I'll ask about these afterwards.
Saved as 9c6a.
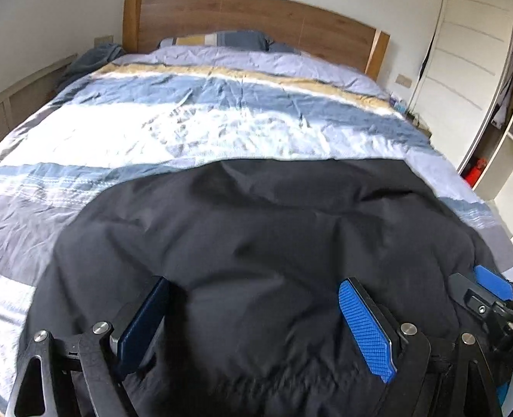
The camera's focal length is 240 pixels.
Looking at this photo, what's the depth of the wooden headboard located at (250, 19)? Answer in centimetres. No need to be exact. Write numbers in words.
One hundred fourteen centimetres.

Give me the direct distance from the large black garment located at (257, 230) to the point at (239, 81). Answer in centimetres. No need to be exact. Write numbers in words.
Ninety-two centimetres.

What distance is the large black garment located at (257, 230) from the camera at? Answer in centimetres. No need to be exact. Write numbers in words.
Thirteen centimetres.

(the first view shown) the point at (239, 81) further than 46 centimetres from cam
Yes.

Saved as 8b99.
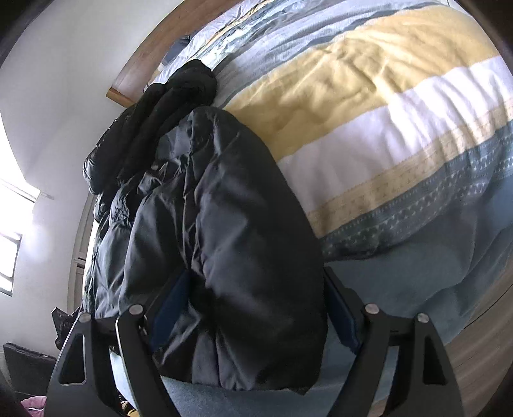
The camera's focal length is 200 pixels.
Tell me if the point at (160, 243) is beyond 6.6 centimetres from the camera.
Yes.

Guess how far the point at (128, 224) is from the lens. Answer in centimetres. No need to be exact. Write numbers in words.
Twenty centimetres.

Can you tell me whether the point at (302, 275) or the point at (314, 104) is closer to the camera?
The point at (302, 275).

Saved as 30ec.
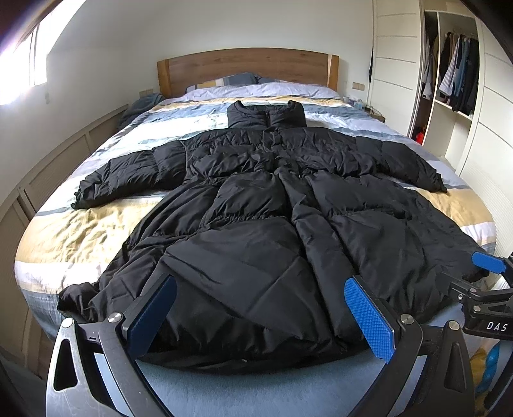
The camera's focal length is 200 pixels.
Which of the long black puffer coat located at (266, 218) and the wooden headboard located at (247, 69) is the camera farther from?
The wooden headboard.

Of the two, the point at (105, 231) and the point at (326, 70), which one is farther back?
The point at (326, 70).

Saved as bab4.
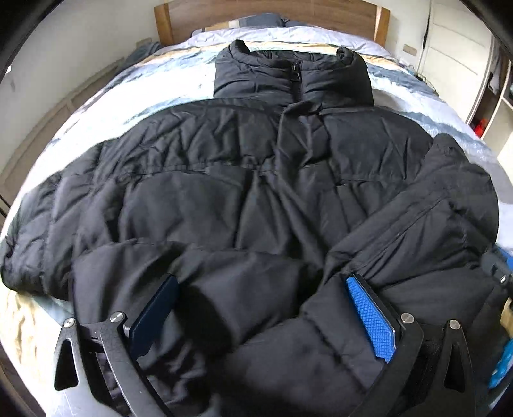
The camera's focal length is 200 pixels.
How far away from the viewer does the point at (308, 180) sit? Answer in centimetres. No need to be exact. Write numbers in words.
Seventeen centimetres.

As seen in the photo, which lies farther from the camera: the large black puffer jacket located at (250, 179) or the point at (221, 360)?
The large black puffer jacket located at (250, 179).

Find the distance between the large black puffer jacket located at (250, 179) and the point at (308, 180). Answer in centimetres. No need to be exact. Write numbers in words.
Five centimetres.

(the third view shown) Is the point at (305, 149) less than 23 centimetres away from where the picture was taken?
No.

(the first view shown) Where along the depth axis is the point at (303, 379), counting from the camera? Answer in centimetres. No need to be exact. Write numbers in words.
Eight centimetres.

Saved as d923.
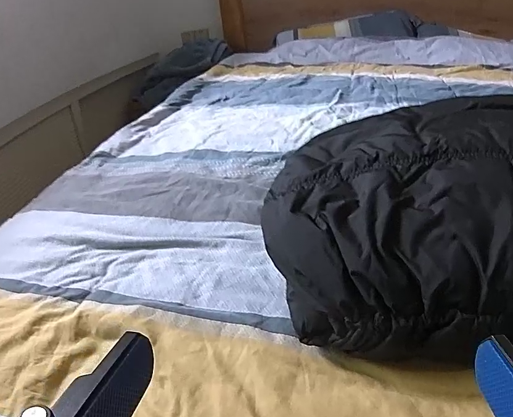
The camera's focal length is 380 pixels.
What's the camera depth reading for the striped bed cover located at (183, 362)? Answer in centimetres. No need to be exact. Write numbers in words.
Thirty-four centimetres.

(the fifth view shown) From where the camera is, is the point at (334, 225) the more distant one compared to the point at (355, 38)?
No.

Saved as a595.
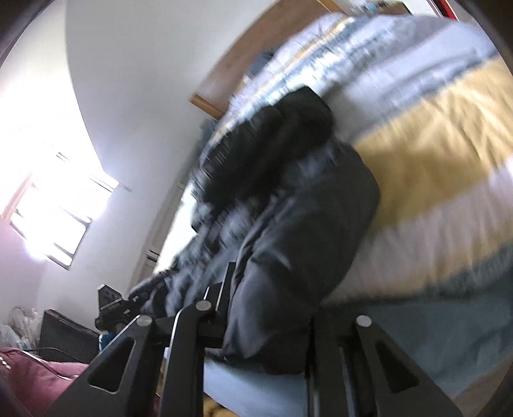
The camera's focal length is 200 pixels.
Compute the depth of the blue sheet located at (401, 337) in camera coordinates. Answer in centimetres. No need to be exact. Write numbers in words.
Eleven centimetres.

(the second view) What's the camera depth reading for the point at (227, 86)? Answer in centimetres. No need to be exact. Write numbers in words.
Thirty-one centimetres.

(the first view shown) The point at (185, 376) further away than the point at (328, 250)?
No.

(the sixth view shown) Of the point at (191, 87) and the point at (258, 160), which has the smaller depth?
The point at (258, 160).

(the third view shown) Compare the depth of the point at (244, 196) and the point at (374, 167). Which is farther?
The point at (374, 167).

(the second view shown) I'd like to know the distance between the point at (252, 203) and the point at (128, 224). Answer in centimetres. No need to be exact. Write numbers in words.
Seventeen centimetres.

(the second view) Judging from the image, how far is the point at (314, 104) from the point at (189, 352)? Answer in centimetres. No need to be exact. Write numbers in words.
Twenty-four centimetres.

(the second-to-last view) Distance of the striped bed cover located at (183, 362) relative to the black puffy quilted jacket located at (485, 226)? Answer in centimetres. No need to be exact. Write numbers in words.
Twenty-nine centimetres.

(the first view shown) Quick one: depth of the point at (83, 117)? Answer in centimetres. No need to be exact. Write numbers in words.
Fifty centimetres.

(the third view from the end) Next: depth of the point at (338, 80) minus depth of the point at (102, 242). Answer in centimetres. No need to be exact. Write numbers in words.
Eleven centimetres.

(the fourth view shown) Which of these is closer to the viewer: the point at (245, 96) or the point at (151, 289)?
The point at (151, 289).

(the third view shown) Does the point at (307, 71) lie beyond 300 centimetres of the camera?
No.

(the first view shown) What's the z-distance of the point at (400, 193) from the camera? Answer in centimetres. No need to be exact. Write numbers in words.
Sixteen centimetres.

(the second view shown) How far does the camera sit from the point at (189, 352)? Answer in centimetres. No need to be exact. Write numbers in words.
Nine centimetres.

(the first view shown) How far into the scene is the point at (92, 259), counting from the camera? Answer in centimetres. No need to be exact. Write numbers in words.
Twelve centimetres.

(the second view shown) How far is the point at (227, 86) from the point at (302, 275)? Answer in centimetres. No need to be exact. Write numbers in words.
Thirty-five centimetres.

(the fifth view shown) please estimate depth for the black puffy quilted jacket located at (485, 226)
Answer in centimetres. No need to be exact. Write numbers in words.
Twenty-six centimetres.

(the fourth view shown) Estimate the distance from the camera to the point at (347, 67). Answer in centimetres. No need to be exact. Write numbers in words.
Twenty-three centimetres.

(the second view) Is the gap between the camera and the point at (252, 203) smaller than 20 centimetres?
Yes.

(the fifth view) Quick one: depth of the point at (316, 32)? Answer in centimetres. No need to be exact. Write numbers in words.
One hundred sixty-nine centimetres.

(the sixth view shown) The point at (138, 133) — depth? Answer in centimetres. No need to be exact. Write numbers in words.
One hundred seventy-six centimetres.

